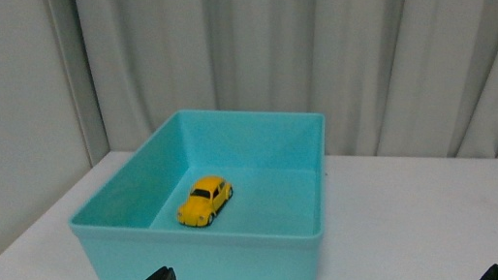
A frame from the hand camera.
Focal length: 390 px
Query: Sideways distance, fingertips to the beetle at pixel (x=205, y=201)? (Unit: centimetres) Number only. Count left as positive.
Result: +12.1
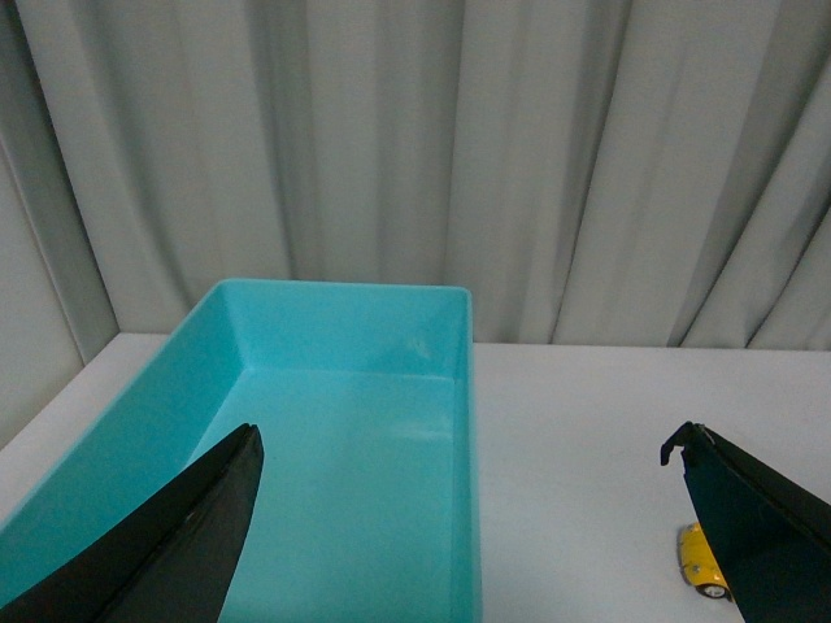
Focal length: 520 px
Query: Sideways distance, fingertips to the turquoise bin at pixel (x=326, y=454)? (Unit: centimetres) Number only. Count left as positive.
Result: +8.3
